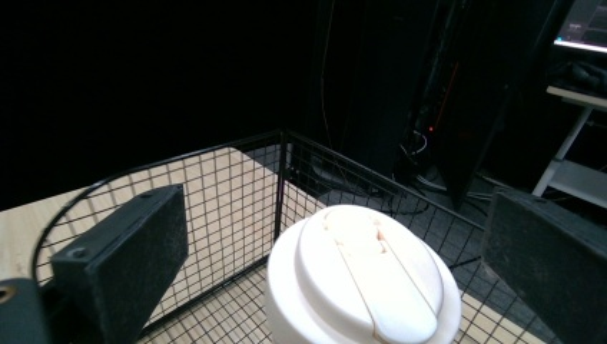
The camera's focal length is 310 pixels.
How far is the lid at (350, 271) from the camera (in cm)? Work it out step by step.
True size: about 5.8 cm
Opposite edges: (295, 263), (441, 284)
Apparent size = sqrt((441 - 295)^2 + (284 - 263)^2) = 148 px
Depth = focal length * true size / apparent size = 310 * 5.8 / 148 = 12.1 cm
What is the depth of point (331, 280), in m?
0.119
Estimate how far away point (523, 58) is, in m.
1.165
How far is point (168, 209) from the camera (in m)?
0.079
